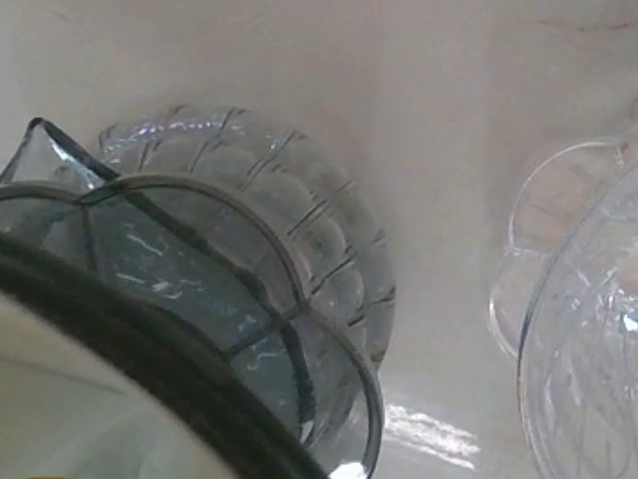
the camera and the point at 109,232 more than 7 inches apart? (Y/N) N
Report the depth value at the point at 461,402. Approximately 9.1 inches.
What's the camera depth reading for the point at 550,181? Its depth is about 8.4 inches.
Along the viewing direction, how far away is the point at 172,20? It's roughly 8.4 inches from the lens.
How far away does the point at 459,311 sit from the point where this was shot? Somewhere near 8.8 inches.
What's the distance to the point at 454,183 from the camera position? Close to 8.5 inches.
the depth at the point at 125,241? I'd say 5.2 inches.
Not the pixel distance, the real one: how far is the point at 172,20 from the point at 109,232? Best guess: 4.0 inches.
